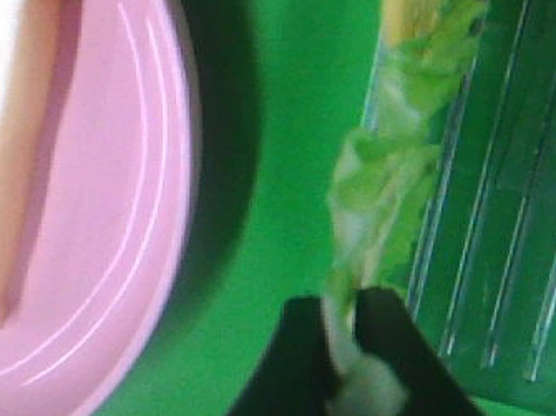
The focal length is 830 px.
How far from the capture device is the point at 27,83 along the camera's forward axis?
0.208 meters

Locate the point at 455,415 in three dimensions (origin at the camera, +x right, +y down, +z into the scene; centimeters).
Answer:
(1.8, 2.1, 8.5)

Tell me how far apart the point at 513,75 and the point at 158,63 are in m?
0.086

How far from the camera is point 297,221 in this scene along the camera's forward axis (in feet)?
0.719

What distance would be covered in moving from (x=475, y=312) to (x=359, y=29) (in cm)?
7.8

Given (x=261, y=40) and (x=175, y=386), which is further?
(x=175, y=386)

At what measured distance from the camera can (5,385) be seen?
24.1cm

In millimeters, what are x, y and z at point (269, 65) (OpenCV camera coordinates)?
(-2, -36, 209)

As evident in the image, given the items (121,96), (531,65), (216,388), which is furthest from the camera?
(216,388)

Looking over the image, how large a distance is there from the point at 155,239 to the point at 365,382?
124 mm

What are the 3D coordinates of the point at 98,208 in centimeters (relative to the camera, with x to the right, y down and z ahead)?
(-4.8, 0.0, 22.6)

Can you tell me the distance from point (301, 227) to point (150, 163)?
0.043 metres

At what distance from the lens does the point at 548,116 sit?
196 mm

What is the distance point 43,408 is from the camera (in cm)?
22.8

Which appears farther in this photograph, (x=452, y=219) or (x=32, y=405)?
(x=32, y=405)

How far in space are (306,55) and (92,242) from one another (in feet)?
0.255

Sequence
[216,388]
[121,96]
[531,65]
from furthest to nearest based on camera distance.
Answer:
[216,388] → [121,96] → [531,65]

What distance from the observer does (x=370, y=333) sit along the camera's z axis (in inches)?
4.08

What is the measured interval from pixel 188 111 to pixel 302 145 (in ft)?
0.125

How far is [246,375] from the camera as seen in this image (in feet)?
0.771

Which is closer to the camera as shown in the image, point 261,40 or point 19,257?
point 261,40

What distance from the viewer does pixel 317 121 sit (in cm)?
21.0

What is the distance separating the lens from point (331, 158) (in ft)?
0.697
